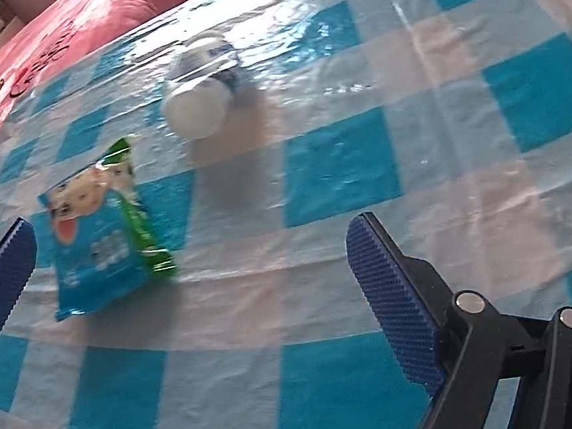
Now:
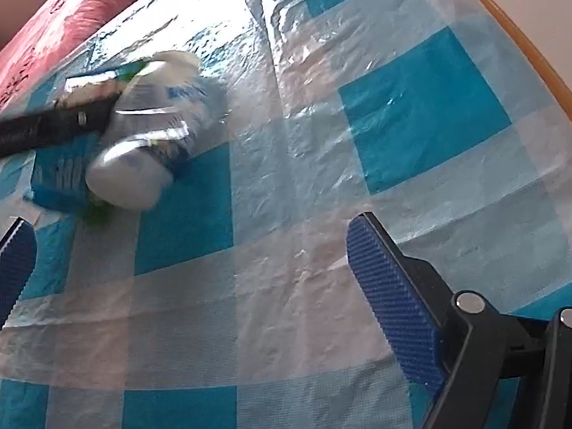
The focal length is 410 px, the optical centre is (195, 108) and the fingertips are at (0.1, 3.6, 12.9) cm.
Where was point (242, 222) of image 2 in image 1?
[409, 174]
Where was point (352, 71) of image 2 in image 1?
[489, 57]
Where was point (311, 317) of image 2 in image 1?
[488, 251]
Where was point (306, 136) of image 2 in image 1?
[459, 105]
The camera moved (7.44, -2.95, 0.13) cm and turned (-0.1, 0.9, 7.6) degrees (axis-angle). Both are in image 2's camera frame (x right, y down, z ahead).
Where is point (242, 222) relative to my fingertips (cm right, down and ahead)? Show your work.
In image 1: (409, 174)
Lens distortion: too large to triangulate
Estimated depth ≈ 15.9 cm
Right of the camera = (x − centre x) × depth ÷ focal length = (242 − 195) × 15.9 ÷ 410 = 1.8 cm
Down from the camera = (y − centre y) × depth ÷ focal length = (222 − 108) × 15.9 ÷ 410 = 4.4 cm
Offset = (right, down, depth) − fingertips = (1.8, 4.4, 15.9) − (0.1, 3.6, 12.9) = (1.7, 0.8, 3.0) cm
Would the fingertips close on that exact spot? no
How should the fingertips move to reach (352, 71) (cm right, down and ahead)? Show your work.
In image 1: (489, 57)
Lens distortion: too large to triangulate
Estimated depth ≈ 16.8 cm
Right of the camera ≈ 6.8 cm
Down from the camera ≈ -1.6 cm
Offset = (right, down, depth) − fingertips = (6.8, -1.6, 16.8) − (0.1, 3.6, 12.9) = (6.7, -5.2, 3.9) cm
Would the fingertips close on that exact spot? no
